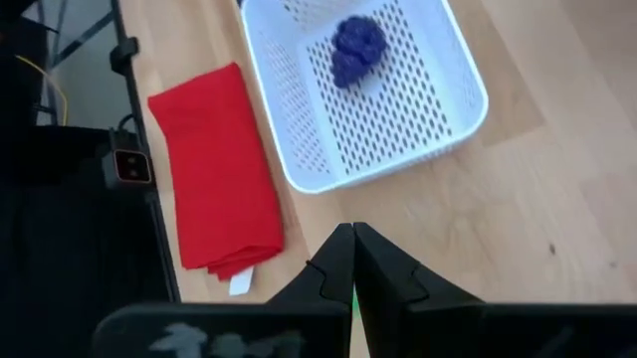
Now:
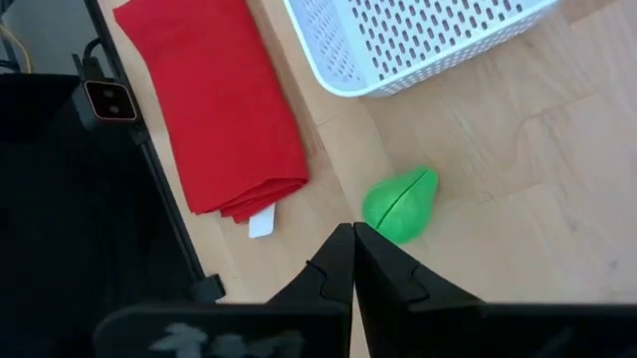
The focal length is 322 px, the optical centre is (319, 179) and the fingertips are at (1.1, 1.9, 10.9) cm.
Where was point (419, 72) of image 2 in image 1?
[376, 171]
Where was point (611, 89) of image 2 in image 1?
[517, 200]
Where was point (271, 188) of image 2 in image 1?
[252, 253]
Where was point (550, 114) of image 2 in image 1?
[474, 214]
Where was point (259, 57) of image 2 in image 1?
[254, 144]
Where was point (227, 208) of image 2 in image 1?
[214, 266]
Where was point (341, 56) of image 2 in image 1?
[314, 154]
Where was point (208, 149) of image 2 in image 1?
[205, 214]
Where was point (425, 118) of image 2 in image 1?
[380, 208]
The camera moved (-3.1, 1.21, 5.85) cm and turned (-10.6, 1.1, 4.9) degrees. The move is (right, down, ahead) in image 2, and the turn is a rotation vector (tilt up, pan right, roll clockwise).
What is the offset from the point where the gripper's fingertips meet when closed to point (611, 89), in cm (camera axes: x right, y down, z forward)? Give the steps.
In image 1: (517, 200)
Lens distortion: small
With the camera's turn undone = (517, 200) rotated by (10.6, -1.1, -4.9) degrees = (509, 124)
Parallax in x = 509 − 611 = -102 px
Pixels from centre = 509 − 319 = 190 px
Depth = (focal length × move right − pixels from centre × move ahead) ÷ parallax = (322 × (-3.1) − 190 × 5.85) ÷ (-102) = (-998.2 − 1111.5) ÷ (-102) = -2109.7 ÷ (-102) = 20.7 cm
Right of the camera ≈ 19.0 cm
Down from the camera ≈ -5.8 cm
From the fingertips = (right, down, depth) − fingertips = (19.0, -5.8, 20.7) − (1.1, 1.9, 10.9) = (17.9, -7.7, 9.8) cm
Is that point where the fingertips would close? no
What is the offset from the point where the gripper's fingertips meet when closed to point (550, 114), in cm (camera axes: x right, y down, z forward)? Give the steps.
In image 1: (474, 214)
Lens distortion: small
With the camera's turn undone = (474, 214) rotated by (10.6, -1.1, -4.9) degrees = (466, 141)
Parallax in x = 466 − 550 = -84 px
Pixels from centre = 466 − 319 = 147 px
Depth = (focal length × move right − pixels from centre × move ahead) ÷ parallax = (322 × (-3.1) − 147 × 5.85) ÷ (-84) = (-998.2 − 859.95) ÷ (-84) = -1858.15 ÷ (-84) = 22.1 cm
Right of the camera ≈ 16.1 cm
Down from the camera ≈ -4.5 cm
From the fingertips = (right, down, depth) − fingertips = (16.1, -4.5, 22.1) − (1.1, 1.9, 10.9) = (15.0, -6.4, 11.2) cm
Is that point where the fingertips would close? no
